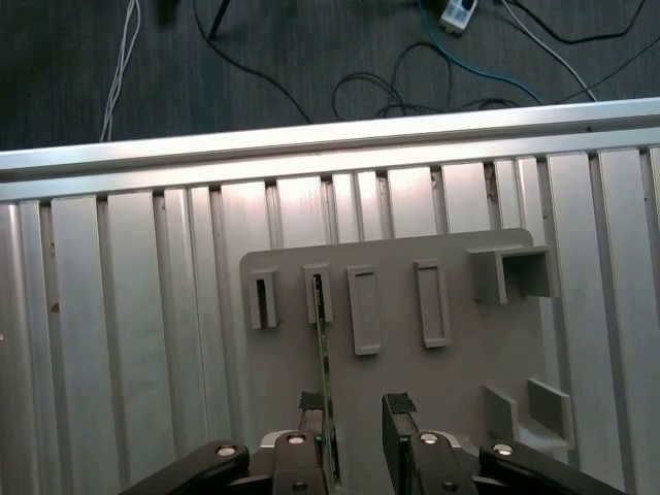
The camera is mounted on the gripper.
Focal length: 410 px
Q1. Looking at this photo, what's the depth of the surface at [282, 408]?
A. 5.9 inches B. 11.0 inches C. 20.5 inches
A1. B

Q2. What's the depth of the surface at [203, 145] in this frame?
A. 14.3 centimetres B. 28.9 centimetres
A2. B

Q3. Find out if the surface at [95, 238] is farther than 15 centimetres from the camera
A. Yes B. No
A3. A

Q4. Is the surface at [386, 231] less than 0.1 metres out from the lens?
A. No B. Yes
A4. A

